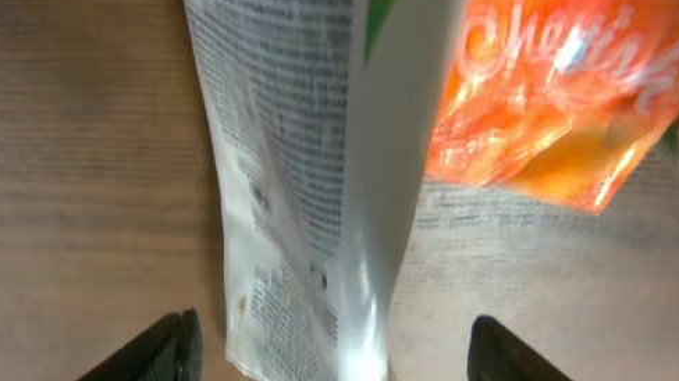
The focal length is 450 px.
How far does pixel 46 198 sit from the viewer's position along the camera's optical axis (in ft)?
0.43

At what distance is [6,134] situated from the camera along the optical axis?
117mm

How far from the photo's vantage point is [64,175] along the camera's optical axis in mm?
126

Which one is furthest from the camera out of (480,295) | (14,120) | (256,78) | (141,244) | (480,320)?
(480,295)

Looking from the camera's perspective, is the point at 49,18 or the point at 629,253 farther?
the point at 629,253

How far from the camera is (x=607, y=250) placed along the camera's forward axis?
0.16 m

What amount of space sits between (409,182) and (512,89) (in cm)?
3.3

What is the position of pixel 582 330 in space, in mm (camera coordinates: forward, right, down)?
(185, 97, 56)

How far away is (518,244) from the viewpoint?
152mm

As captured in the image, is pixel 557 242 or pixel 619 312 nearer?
pixel 557 242

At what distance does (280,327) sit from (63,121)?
3.10 inches

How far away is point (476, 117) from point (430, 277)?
0.279 ft

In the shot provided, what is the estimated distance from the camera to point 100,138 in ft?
0.39

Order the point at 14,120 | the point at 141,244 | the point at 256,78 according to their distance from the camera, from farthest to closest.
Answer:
1. the point at 141,244
2. the point at 14,120
3. the point at 256,78

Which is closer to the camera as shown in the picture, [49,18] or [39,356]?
[49,18]

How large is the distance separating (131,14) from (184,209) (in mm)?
59

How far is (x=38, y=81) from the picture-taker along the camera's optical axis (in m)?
0.11

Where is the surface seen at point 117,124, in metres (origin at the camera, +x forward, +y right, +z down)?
(0.117, -0.059, -0.018)

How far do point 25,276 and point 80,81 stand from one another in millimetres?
83

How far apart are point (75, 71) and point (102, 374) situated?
3.00 inches

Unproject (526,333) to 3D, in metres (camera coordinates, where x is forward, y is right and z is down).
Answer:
(0.184, 0.074, 0.057)

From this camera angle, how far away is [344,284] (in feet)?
0.27

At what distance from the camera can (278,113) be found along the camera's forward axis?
69 millimetres
